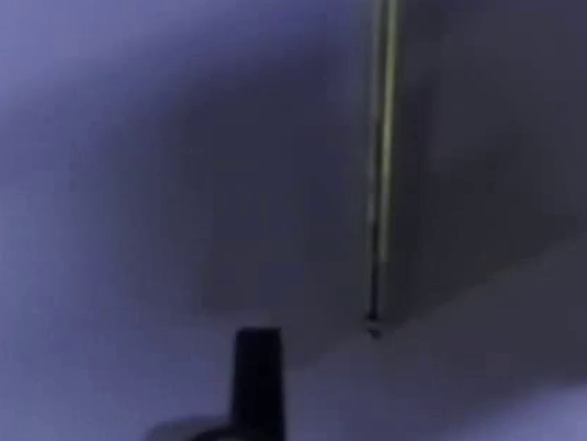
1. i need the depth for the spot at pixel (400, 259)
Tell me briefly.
The camera is separated from the spot at pixel (400, 259) by 7.2 inches.
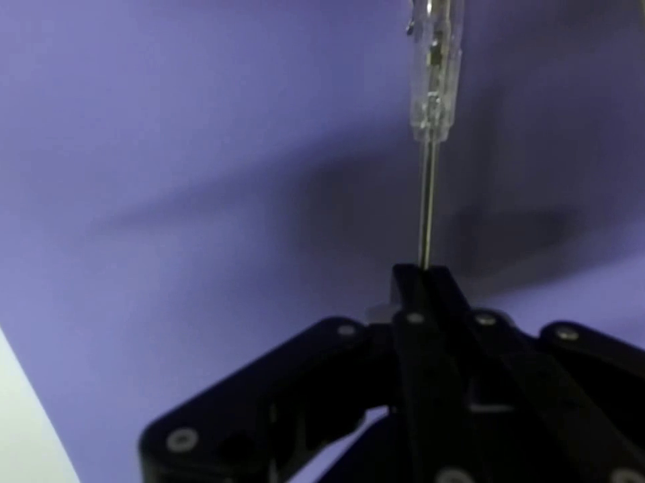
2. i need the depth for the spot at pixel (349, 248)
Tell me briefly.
The camera is separated from the spot at pixel (349, 248) by 7.2 inches.
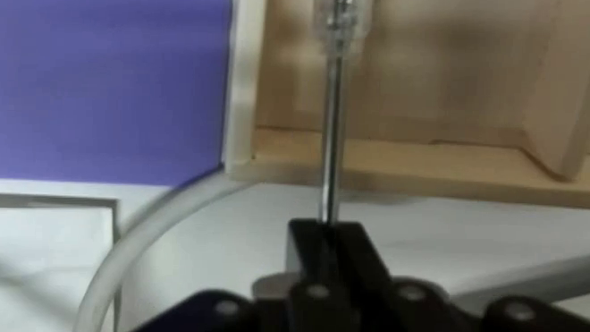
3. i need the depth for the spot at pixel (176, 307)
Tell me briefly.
The camera is separated from the spot at pixel (176, 307) by 4.7 inches.
